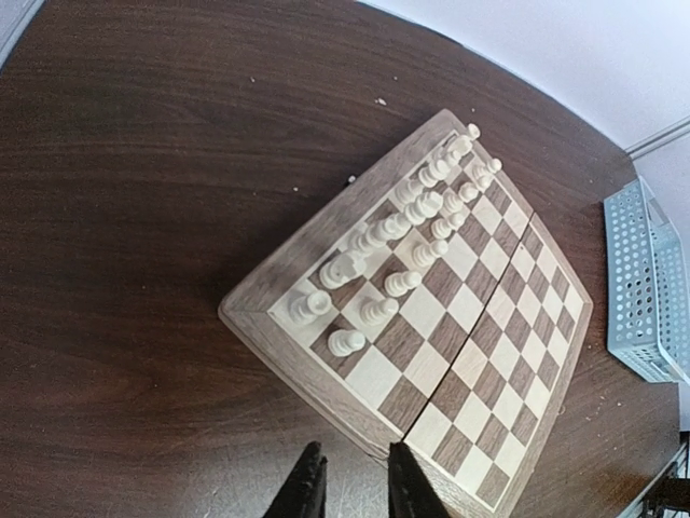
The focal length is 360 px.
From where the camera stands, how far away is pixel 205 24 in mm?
266

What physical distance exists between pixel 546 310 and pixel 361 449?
0.220 m

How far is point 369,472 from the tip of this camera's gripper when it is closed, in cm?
16.6

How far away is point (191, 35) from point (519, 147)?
0.400 meters

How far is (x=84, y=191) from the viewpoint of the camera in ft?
0.636

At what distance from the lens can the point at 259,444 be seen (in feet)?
0.677

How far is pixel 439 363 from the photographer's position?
0.819ft

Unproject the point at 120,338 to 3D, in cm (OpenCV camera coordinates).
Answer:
(-14.2, 4.1, 18.6)

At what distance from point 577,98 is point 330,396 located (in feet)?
2.344

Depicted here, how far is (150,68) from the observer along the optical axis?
0.767ft

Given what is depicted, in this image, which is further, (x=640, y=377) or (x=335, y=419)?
(x=640, y=377)

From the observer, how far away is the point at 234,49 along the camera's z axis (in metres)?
0.274

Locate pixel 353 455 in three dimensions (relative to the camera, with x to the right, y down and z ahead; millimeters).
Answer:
(-1, 129, 230)

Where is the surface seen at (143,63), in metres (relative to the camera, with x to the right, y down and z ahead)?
(-0.174, -0.171, 0.232)

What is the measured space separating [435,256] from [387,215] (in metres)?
0.046

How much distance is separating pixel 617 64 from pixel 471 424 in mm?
663

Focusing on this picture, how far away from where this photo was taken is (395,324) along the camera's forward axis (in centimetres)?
24.3

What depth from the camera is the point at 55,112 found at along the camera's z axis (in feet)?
0.628

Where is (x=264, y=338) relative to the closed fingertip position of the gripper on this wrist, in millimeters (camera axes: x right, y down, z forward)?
(-53, -14, 109)

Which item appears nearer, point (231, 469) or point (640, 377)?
point (231, 469)

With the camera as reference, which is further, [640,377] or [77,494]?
[640,377]

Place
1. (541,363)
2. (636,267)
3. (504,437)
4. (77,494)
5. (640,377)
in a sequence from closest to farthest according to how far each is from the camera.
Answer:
(77,494), (504,437), (541,363), (636,267), (640,377)

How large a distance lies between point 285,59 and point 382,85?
0.103 m

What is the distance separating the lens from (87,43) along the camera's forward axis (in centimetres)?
21.2

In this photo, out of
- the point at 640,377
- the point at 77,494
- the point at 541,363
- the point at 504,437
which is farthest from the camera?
the point at 640,377

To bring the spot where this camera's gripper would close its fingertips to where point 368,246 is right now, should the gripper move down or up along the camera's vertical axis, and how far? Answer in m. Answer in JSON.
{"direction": "up", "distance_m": 0.068}

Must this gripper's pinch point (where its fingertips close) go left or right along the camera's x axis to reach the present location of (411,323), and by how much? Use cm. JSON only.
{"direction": "right", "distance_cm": 3.8}
